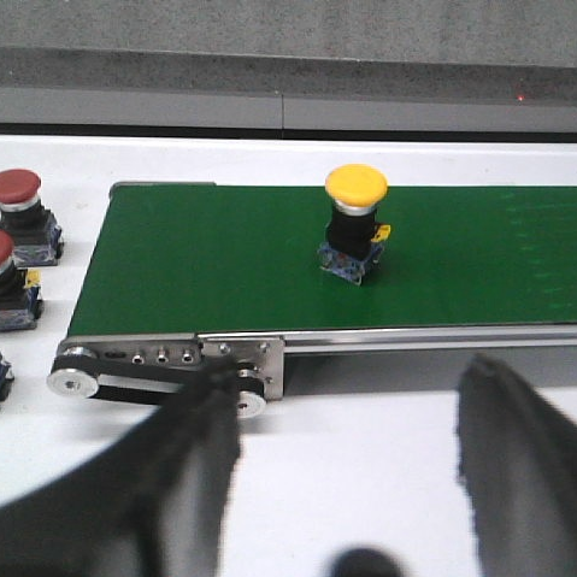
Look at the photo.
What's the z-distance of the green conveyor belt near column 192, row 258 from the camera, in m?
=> The depth is 0.403 metres.
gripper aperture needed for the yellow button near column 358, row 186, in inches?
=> It measures about 1.4 inches.
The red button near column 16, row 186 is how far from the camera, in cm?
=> The red button near column 16, row 186 sits about 43.4 centimetres away.
